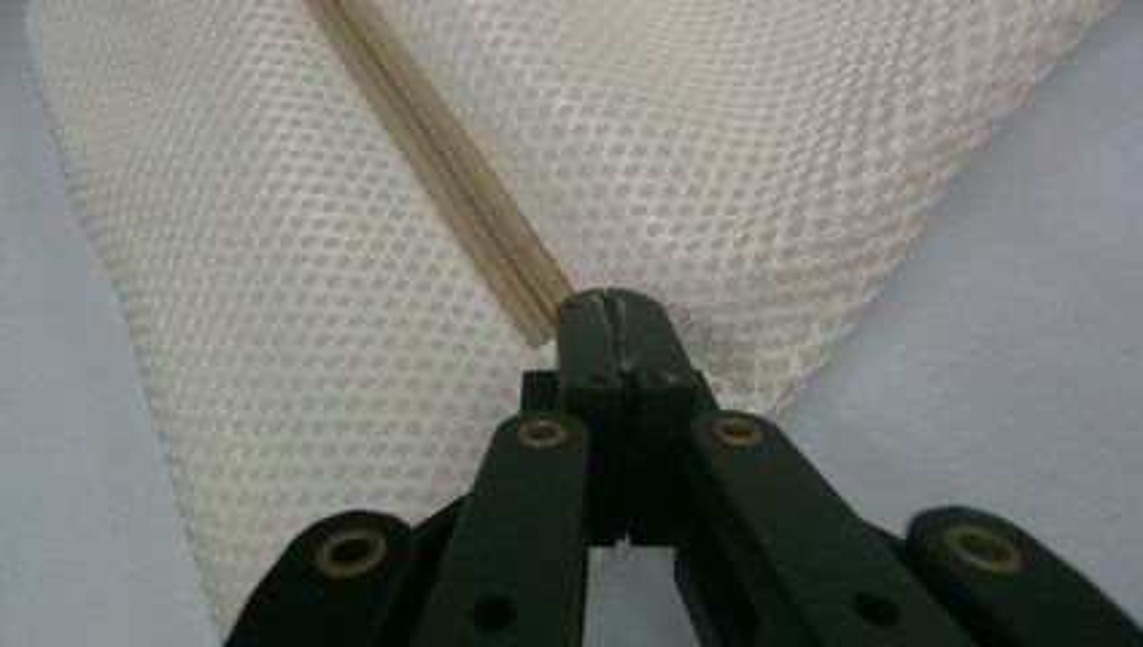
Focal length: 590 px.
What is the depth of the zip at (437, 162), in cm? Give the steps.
Physical size: about 1.4 cm
Endpoints: (418, 176), (469, 141)
Size in the image = sqrt((469 - 418)^2 + (176 - 141)^2) = 62 px
Distance = focal length * physical size / size in the image = 590 * 1.4 / 62 = 13.3 cm
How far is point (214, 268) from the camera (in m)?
0.122
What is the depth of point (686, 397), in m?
0.076
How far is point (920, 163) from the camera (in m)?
0.099
